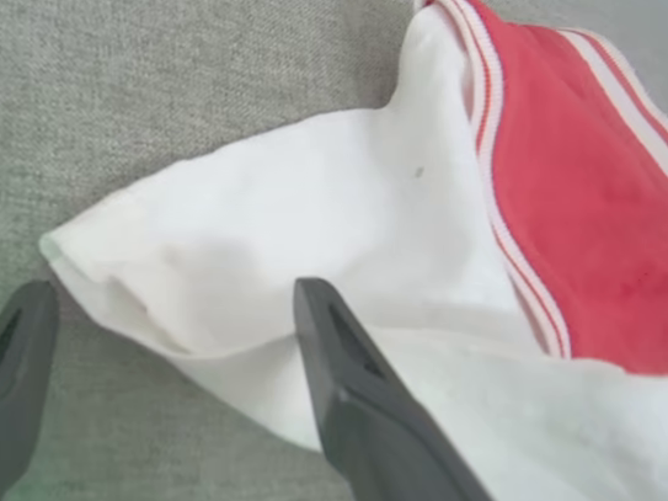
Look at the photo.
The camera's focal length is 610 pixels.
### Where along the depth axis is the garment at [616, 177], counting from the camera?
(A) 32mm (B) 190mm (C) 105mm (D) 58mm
B

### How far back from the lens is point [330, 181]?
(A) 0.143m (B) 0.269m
A

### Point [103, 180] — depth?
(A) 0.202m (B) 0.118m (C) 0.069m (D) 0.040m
B

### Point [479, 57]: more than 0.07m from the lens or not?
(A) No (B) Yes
B

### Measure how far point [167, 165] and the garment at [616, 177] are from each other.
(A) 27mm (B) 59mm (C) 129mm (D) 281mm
C

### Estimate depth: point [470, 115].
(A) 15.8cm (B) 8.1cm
A

